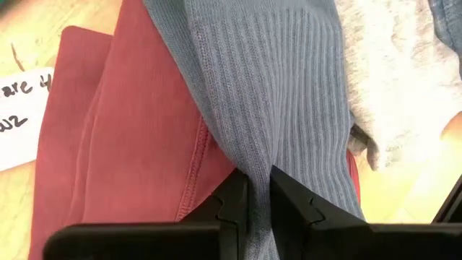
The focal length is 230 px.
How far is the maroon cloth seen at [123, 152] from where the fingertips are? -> 0.06 metres.
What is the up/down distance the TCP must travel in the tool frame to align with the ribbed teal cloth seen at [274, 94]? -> Up: 0.04 metres.
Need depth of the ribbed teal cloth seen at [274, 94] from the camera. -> 0.10 metres.
